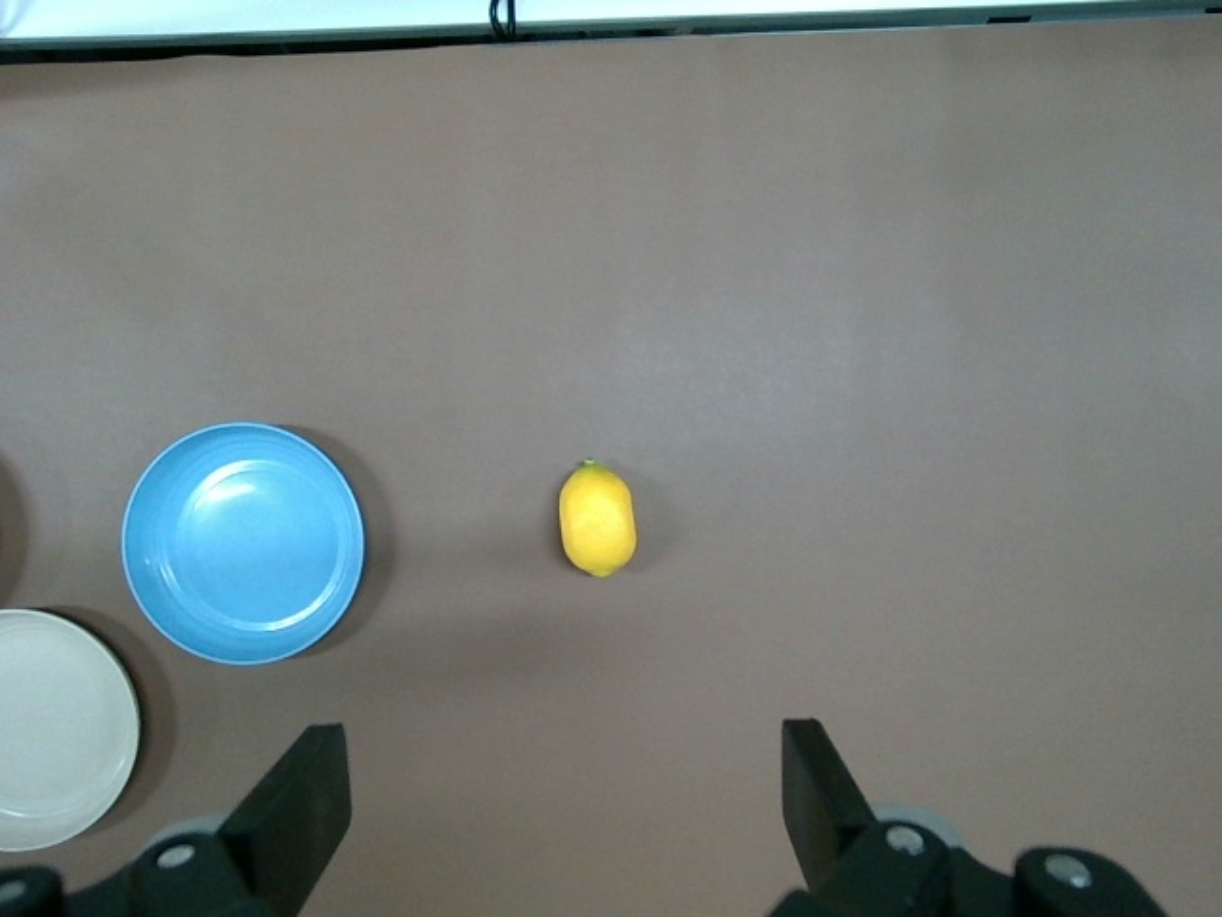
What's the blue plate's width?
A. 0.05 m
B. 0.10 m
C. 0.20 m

C. 0.20 m

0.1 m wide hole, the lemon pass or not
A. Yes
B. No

A. Yes

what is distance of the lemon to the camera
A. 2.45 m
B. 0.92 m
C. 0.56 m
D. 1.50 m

C. 0.56 m

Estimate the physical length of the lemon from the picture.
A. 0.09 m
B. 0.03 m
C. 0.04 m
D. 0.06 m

A. 0.09 m

